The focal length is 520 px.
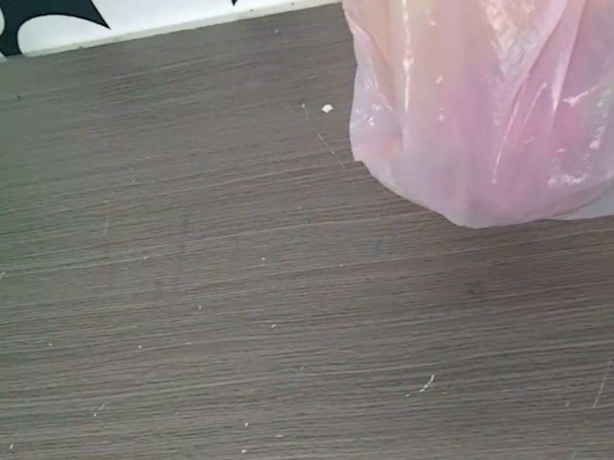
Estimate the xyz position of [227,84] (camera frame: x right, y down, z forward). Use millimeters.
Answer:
(-59, -104, 447)

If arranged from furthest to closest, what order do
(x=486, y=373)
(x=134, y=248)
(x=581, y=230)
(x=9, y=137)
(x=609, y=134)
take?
(x=9, y=137) > (x=134, y=248) > (x=581, y=230) > (x=486, y=373) > (x=609, y=134)

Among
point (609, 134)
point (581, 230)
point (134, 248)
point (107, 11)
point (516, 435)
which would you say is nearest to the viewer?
point (609, 134)

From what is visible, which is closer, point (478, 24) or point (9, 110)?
point (478, 24)

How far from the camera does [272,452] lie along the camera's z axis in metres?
0.280

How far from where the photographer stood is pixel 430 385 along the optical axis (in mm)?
273

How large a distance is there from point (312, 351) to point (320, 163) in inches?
5.24

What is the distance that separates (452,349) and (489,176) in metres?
0.094

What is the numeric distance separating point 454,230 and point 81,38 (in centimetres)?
42.3

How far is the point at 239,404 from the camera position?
0.301 m

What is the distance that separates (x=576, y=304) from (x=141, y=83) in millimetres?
383

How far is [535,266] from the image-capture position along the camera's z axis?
0.953 feet

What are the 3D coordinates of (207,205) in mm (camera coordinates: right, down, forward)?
(-68, -13, 389)

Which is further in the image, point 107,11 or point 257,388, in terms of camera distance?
point 107,11

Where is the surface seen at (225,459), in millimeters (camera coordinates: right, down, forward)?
(-45, 122, 286)

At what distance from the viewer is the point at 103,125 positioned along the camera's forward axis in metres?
0.463

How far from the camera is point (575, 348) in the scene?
0.850 feet

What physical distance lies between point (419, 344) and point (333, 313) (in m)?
0.057

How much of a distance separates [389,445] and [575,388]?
10.3cm

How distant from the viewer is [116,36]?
1.808ft

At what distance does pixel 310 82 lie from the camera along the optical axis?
42.2 cm

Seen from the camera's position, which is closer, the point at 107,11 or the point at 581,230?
the point at 581,230

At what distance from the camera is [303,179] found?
0.375 m
